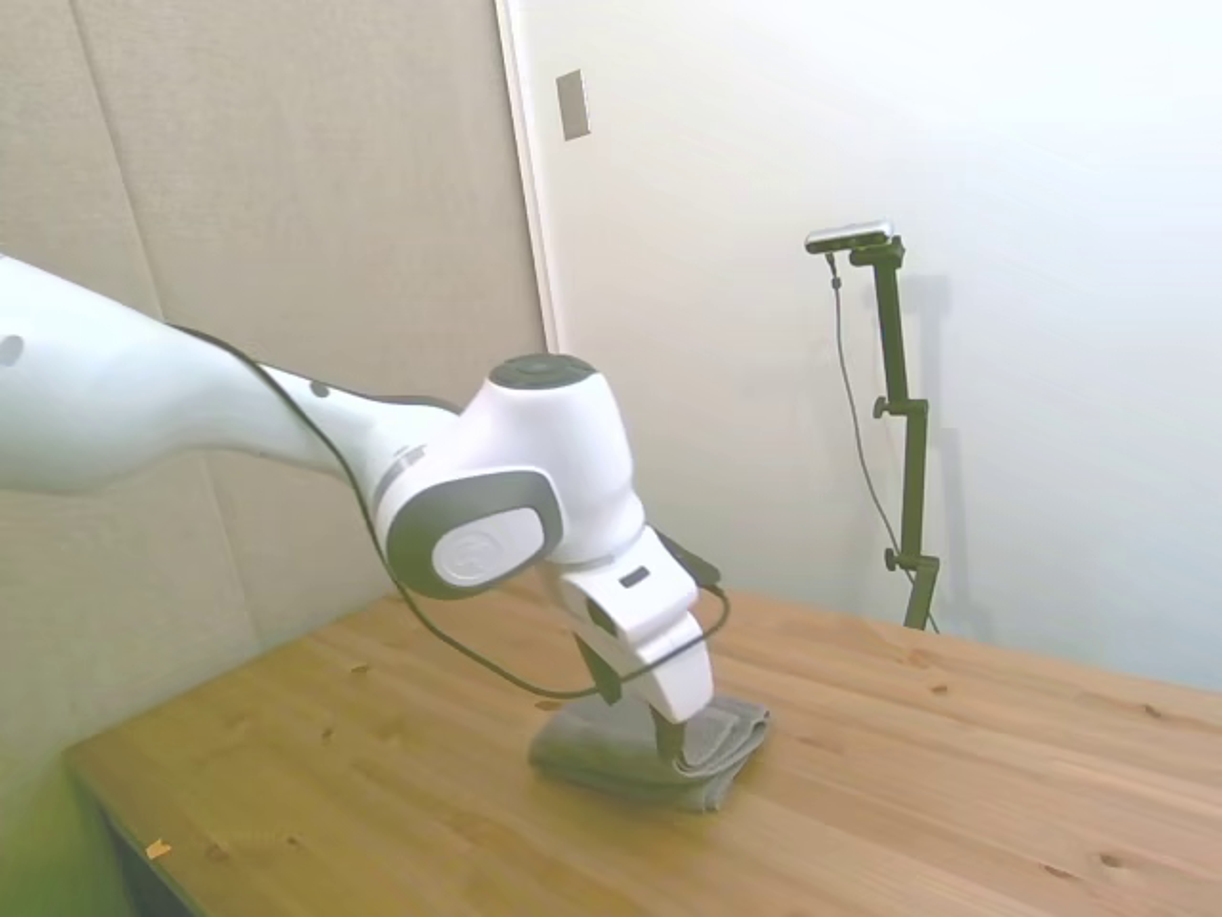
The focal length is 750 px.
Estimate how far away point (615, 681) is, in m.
0.68
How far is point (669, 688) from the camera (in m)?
0.51
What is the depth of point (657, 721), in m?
0.58
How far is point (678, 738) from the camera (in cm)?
60.3
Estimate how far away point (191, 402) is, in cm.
41.4
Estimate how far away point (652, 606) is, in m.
0.50
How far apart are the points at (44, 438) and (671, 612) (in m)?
0.35
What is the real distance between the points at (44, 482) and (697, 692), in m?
0.40
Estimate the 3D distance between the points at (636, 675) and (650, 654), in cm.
6.2
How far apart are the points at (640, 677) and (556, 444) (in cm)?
19.4
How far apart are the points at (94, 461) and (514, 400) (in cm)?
21.6
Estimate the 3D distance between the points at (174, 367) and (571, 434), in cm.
21.9
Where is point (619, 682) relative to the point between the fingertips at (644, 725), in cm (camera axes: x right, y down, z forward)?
-2.1, -2.9, 2.6
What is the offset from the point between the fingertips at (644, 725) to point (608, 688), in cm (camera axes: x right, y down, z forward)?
-3.2, -2.6, 1.9
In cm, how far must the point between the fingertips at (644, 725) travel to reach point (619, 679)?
4.6
